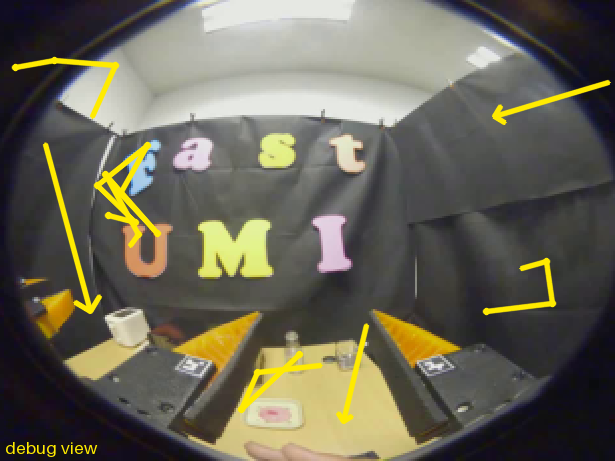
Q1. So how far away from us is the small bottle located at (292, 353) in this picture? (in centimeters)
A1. 53.5 cm

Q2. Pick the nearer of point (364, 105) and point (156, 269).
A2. point (156, 269)

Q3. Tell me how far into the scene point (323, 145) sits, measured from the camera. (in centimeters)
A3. 110.2 cm

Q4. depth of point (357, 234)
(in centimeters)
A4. 101.9 cm

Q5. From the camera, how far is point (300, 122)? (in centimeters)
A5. 109.8 cm

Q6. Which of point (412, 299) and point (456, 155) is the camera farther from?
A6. point (412, 299)

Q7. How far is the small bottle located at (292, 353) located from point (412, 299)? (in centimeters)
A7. 78.7 cm

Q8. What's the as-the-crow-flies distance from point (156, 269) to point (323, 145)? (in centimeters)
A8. 117.6 cm

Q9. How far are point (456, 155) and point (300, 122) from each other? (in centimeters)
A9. 89.8 cm

